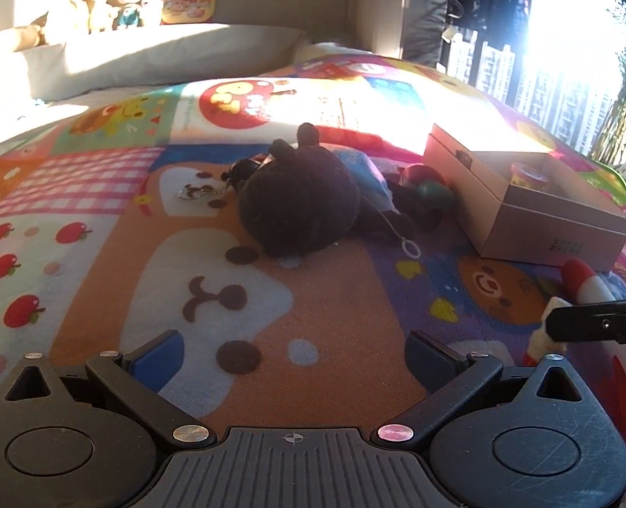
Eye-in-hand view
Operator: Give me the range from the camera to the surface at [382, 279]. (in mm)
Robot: 238 mm
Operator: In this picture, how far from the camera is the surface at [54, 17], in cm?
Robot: 102.8 cm
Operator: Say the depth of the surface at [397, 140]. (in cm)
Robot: 49.0 cm
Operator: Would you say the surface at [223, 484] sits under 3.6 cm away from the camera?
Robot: no
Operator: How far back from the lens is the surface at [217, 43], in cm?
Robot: 123.1 cm
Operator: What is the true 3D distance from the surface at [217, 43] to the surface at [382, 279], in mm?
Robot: 1414 mm
